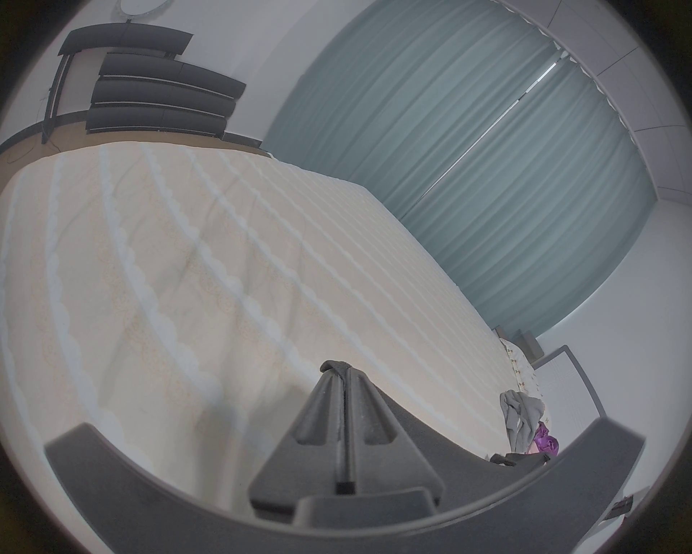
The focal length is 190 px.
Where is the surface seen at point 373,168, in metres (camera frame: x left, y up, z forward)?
(-0.221, 0.861, 1.343)

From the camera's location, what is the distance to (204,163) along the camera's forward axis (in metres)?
0.25

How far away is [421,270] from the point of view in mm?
692

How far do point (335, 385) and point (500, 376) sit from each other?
912 millimetres

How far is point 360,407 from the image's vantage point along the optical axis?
0.06 m

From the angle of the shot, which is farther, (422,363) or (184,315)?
(422,363)

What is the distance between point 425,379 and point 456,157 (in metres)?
1.49

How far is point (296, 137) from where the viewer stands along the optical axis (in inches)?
58.54

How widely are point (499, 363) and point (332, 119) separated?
2.07 metres

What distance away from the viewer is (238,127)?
4.364ft

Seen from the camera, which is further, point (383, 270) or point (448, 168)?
point (448, 168)

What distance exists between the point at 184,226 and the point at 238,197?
120mm

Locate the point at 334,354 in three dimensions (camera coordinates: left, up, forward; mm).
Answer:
(13, -87, 201)

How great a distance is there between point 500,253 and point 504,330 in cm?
73.9

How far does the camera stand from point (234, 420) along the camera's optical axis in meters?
0.10

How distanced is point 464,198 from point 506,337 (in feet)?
3.99

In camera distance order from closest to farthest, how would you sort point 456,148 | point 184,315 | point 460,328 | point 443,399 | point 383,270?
point 184,315 < point 443,399 < point 383,270 < point 460,328 < point 456,148

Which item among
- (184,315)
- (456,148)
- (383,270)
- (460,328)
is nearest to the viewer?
(184,315)

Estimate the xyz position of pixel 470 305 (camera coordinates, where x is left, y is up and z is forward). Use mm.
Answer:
(-781, -178, 1032)

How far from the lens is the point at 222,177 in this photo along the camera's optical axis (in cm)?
26.6

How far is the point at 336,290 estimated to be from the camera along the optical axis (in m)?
0.28

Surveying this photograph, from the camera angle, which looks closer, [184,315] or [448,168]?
[184,315]

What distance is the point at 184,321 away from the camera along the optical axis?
0.396ft
